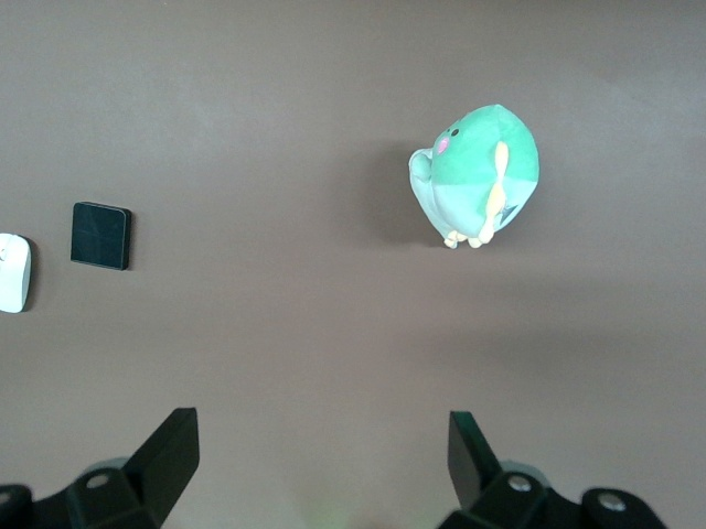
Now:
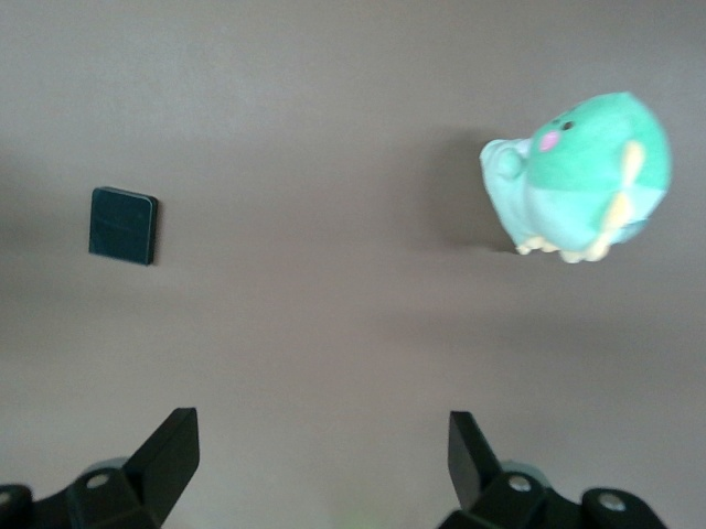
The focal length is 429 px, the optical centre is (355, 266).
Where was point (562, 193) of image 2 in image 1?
[453, 187]
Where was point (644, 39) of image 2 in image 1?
[539, 61]
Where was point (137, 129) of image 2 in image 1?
[112, 151]
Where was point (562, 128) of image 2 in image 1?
[451, 134]
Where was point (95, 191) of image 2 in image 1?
[76, 205]
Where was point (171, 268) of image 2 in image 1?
[145, 272]
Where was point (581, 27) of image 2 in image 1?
[486, 52]
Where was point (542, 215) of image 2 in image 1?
[444, 207]
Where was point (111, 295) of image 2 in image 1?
[92, 299]
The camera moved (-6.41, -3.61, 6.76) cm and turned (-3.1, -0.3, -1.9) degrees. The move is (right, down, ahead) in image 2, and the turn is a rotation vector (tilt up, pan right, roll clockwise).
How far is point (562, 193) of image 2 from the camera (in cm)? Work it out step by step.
Match in image 1: (453, 187)
Lens distortion: small
Without the rotation = (453, 187) rotated by (3.1, 0.3, 1.9) degrees = (459, 166)
Parallax in x = 459 − 562 = -103 px
Pixels from centre = 459 − 355 = 104 px
Depth = (focal length × move right − pixels from centre × move ahead) ÷ parallax = (429 × (-6.41) − 104 × 6.76) ÷ (-103) = (-2749.89 − 703.04) ÷ (-103) = -3452.93 ÷ (-103) = 33.5 cm
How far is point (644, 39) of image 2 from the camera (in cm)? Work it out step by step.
Match in image 1: (539, 61)
Lens distortion: small
Without the rotation = (539, 61) rotated by (3.1, 0.3, 1.9) degrees = (554, 38)
Parallax in x = 554 − 644 = -90 px
Pixels from centre = 554 − 355 = 199 px
Depth = (focal length × move right − pixels from centre × move ahead) ÷ parallax = (429 × (-6.41) − 199 × 6.76) ÷ (-90) = (-2749.89 − 1345.24) ÷ (-90) = -4095.13 ÷ (-90) = 45.5 cm
